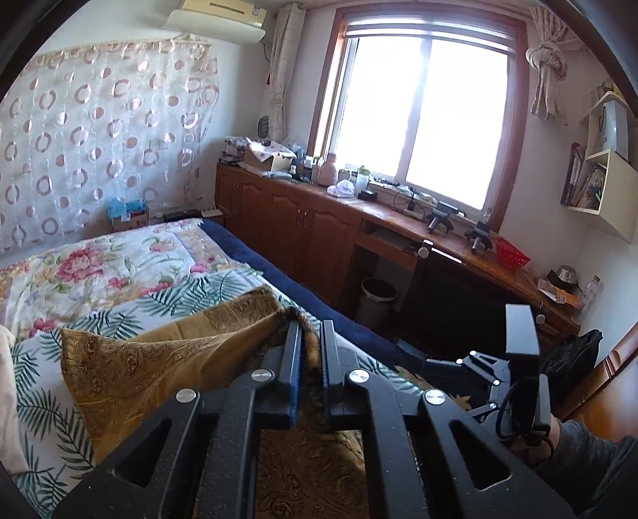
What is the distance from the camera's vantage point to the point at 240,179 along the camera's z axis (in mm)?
1745

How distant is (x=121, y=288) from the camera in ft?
2.183

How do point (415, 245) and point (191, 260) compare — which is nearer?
point (191, 260)

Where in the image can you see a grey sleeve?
(590, 456)

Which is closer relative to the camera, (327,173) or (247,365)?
(247,365)

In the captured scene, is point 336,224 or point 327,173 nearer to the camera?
point 336,224

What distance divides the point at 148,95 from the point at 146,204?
33.76 inches

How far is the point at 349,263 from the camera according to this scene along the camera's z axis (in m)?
1.366

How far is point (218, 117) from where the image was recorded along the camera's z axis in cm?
166.1

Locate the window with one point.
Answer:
(418, 107)

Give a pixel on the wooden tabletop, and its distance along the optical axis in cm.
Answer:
[399, 216], 128.5 cm

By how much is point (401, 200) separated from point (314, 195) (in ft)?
1.740

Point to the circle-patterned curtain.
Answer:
(100, 132)

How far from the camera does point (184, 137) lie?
1.523 metres

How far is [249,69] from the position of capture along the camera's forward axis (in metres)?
1.582

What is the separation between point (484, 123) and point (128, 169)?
7.875 ft

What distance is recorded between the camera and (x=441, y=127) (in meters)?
1.195

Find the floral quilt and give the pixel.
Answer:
(100, 263)

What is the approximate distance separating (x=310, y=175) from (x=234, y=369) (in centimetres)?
172.5

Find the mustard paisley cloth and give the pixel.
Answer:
(159, 359)

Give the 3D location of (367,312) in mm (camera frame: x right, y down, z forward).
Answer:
(337, 268, 1479)

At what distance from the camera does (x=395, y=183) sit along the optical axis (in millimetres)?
1494

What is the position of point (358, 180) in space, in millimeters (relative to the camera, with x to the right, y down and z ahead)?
(285, -553, 1469)
